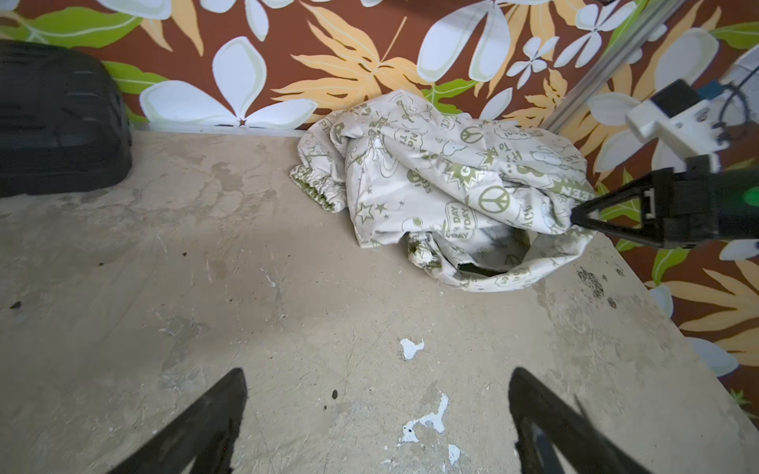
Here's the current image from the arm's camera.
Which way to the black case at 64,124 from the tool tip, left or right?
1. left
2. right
1.
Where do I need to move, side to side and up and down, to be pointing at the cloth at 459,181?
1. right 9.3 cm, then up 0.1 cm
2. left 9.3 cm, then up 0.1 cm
1.
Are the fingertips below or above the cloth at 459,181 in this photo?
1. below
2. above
1.
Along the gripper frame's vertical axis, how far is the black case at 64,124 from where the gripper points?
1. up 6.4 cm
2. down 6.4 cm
1.
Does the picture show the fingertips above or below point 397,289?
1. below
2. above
1.
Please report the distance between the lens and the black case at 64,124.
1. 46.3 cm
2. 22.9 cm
2.
